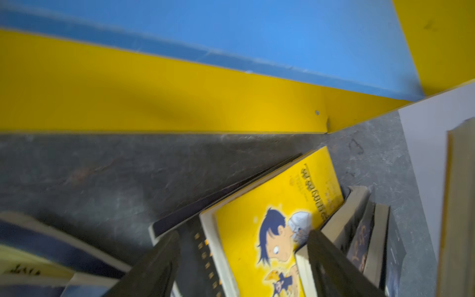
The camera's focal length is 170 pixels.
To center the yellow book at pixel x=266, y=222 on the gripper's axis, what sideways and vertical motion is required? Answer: Right by 2.8 cm / down by 5.0 cm.
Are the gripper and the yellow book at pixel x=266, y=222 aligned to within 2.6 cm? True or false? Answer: False
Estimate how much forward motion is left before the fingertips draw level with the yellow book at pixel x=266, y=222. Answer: Approximately 5.5 cm.
